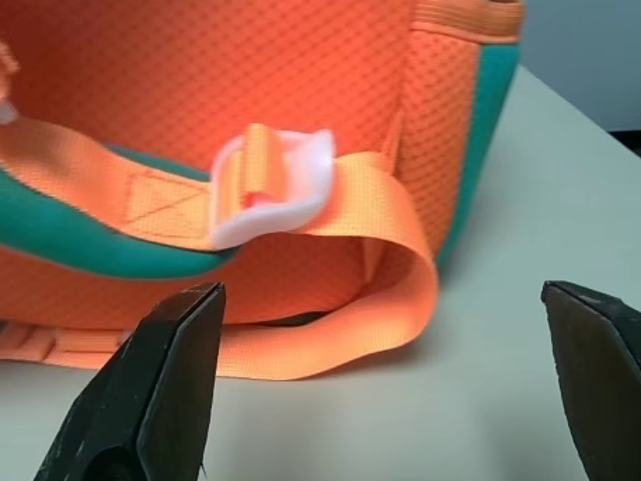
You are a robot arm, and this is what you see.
Tell me the distance between the surface at [3, 424] and the surface at [194, 296]. Reply in plain English. Taking depth into account, the surface at [3, 424] and the surface at [194, 296] are 10.2 centimeters apart.
Tell me the distance between the surface at [543, 460] and the surface at [260, 410]. Reply in plain English. Taking depth into account, the surface at [543, 460] and the surface at [260, 410] are 9.3 centimeters apart.
Tell me the distance between the surface at [612, 250] and the surface at [323, 83]. Reply in plain English. Taking depth into account, the surface at [612, 250] and the surface at [323, 83] are 17.7 centimeters apart.
Need to know the nearer one: the surface at [3, 424] or the surface at [194, 296]. Reply in plain English. Of the surface at [3, 424] and the surface at [194, 296], the shallower in depth is the surface at [194, 296].
is the camera less than 30 centimeters away from the surface at [363, 295] yes
How much farther from the viewer is the surface at [612, 250] than the surface at [323, 83]? Reply in plain English. The distance from the camera to the surface at [612, 250] exceeds that to the surface at [323, 83] by 9.4 centimeters.
How far into the scene is the surface at [260, 410], counting from the camera? Reply in plain English. The image puts the surface at [260, 410] at a depth of 18.0 centimeters.
Give me the depth of the surface at [543, 460]. Reply in plain English. The depth at the surface at [543, 460] is 17.2 centimeters.
